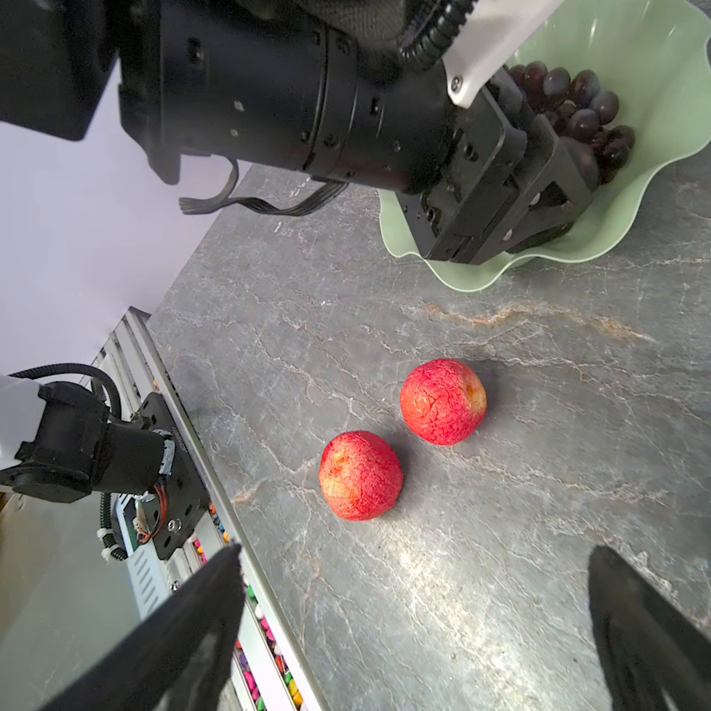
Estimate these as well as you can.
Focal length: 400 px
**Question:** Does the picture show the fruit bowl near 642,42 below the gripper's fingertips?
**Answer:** No.

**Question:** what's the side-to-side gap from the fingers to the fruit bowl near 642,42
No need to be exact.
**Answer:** Right 15 cm.

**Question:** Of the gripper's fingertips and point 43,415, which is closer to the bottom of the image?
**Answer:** The gripper's fingertips.

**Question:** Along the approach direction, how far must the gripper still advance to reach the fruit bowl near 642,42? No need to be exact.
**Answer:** Approx. 25 cm.

